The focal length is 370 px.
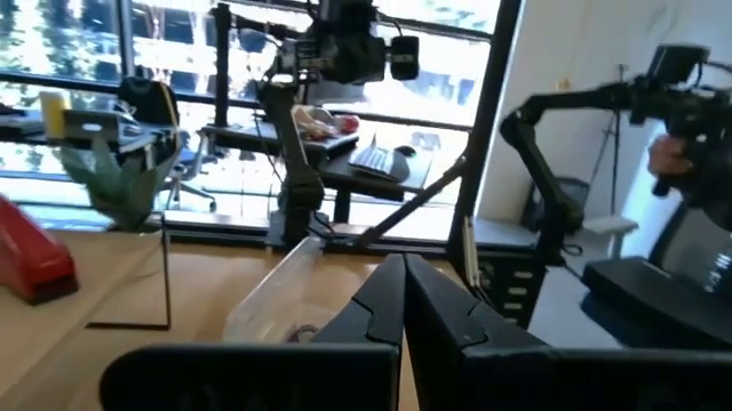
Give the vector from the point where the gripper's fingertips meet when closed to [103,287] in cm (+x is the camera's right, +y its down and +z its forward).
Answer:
(-27.6, 5.8, 25.7)

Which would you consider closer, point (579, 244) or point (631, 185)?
point (579, 244)

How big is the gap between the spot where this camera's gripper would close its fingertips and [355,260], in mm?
706

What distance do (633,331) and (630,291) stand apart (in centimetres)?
14.4

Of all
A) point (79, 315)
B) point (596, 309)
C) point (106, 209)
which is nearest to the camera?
point (79, 315)

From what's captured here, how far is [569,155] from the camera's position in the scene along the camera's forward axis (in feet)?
10.29

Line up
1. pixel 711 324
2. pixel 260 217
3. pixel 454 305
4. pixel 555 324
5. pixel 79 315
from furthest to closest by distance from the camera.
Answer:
pixel 555 324, pixel 711 324, pixel 260 217, pixel 79 315, pixel 454 305

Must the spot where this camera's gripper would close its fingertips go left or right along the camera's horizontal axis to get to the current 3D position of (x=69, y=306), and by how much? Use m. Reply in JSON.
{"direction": "left", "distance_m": 0.284}

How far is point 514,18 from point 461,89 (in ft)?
7.95

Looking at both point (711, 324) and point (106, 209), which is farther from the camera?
point (711, 324)

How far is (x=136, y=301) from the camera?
58.3cm

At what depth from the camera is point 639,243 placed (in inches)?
76.84

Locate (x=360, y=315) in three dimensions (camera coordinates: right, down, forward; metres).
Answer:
(-0.002, 0.020, 0.068)

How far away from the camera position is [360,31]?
20.68 inches

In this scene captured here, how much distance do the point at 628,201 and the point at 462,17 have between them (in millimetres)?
2058

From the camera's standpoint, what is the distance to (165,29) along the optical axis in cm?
276.3

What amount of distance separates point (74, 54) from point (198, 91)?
87.8cm

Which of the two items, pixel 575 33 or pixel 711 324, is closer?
pixel 711 324

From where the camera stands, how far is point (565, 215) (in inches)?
33.25

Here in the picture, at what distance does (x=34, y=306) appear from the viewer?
0.33 meters

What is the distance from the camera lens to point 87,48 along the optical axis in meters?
2.70

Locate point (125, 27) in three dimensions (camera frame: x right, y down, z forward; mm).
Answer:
(-1816, -1358, 2725)

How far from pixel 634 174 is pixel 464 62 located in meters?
1.74

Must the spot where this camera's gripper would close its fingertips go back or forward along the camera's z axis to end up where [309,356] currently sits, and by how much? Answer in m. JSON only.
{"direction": "back", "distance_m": 0.073}

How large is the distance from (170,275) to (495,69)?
734 mm

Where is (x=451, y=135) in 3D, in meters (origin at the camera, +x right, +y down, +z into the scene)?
(0.687, -0.625, 3.095)

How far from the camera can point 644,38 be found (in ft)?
9.35
